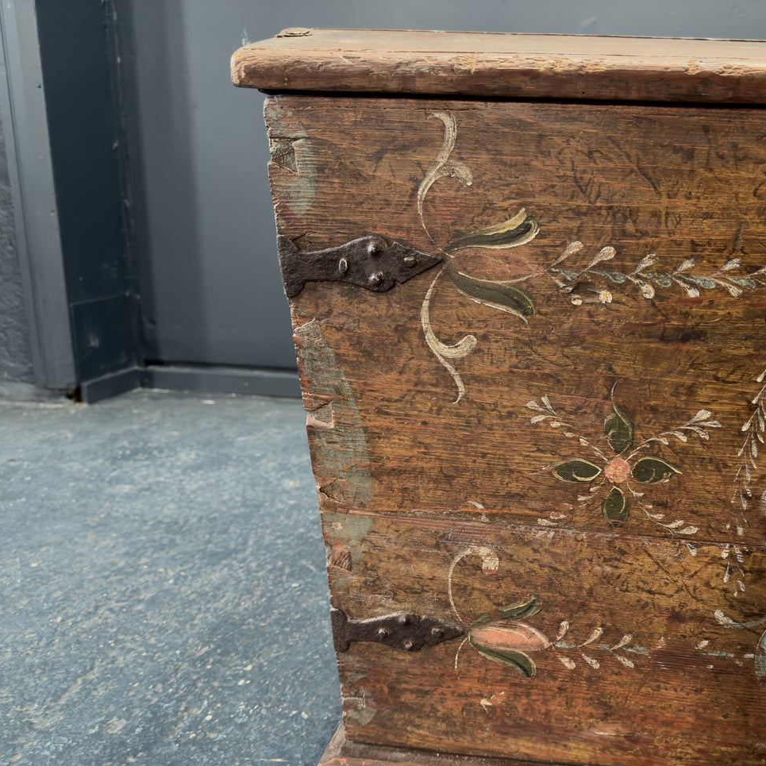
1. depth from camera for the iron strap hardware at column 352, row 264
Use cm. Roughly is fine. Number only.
76
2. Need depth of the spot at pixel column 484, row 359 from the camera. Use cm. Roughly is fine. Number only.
78
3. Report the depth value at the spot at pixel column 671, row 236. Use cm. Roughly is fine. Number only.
73
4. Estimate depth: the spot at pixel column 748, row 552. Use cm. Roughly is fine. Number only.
80
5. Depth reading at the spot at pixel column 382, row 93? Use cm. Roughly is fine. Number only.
72
